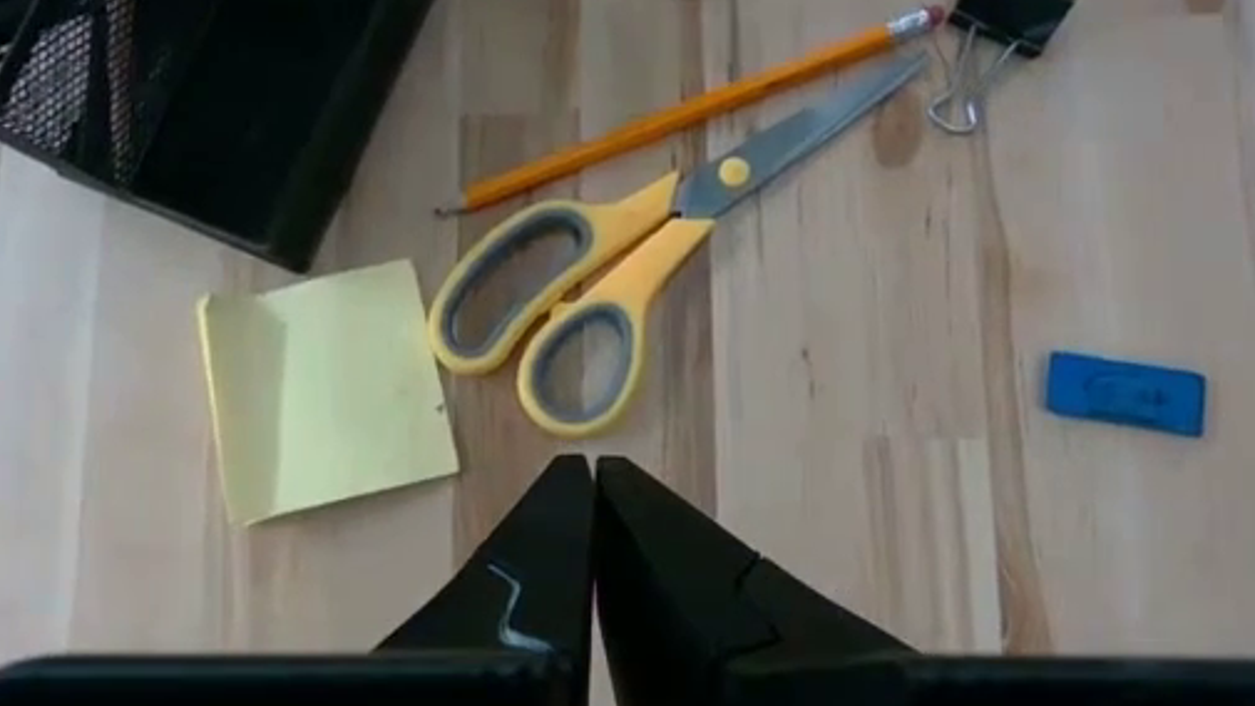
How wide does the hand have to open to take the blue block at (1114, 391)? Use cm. 1.9 cm
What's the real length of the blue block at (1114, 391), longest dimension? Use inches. 1.9 in
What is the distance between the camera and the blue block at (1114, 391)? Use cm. 25.2 cm
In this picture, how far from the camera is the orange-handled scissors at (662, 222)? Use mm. 275 mm
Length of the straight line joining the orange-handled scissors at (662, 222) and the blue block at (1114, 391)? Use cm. 15.3 cm
